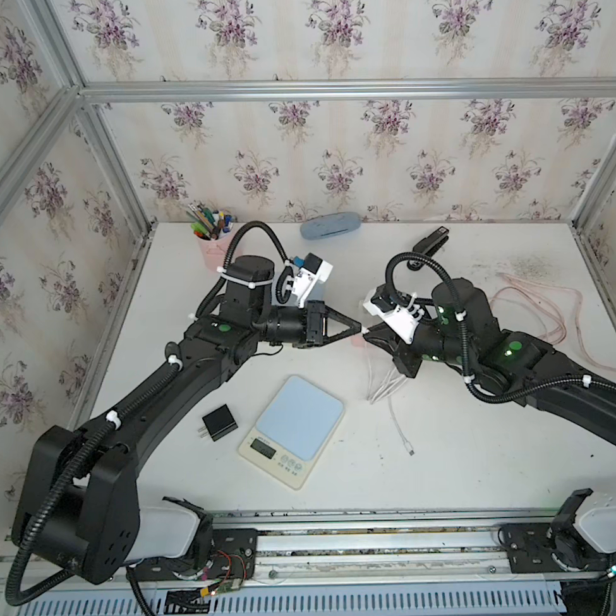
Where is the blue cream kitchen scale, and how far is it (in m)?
(287, 441), 0.835 m
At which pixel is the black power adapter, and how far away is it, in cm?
(219, 422), 85.8 cm
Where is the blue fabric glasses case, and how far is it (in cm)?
(337, 223), 119.0 cm
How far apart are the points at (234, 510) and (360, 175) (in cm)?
77.8
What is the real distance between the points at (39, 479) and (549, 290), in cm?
101.7
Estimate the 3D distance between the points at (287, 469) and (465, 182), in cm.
79.3
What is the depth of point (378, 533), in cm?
77.2
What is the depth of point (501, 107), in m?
1.033
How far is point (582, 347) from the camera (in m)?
0.942
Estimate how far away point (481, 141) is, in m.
1.097
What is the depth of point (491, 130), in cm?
107.2
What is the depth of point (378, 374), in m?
0.931
